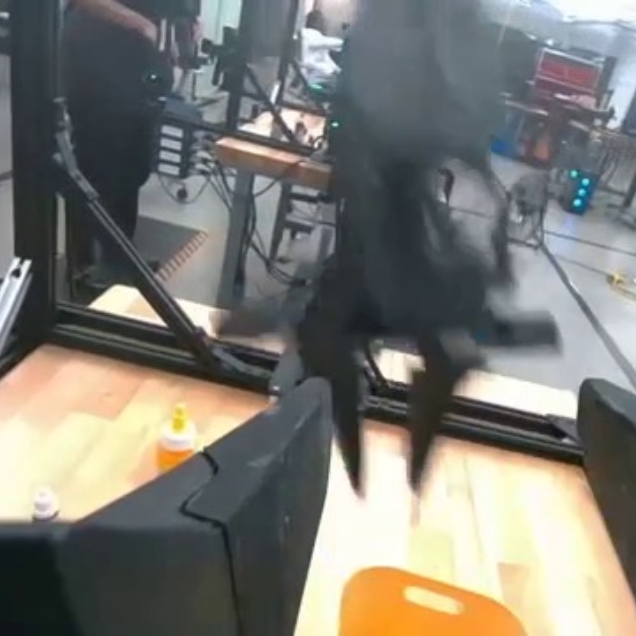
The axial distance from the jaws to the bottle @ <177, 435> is 0.33 metres.
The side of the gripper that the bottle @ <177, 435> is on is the left.
